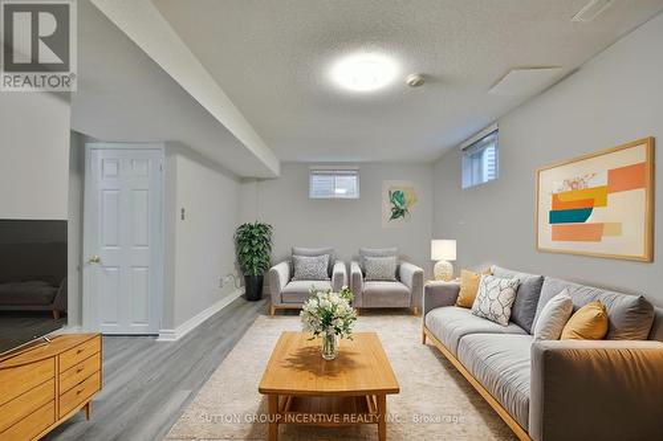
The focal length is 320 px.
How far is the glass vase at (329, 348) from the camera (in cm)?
211.9
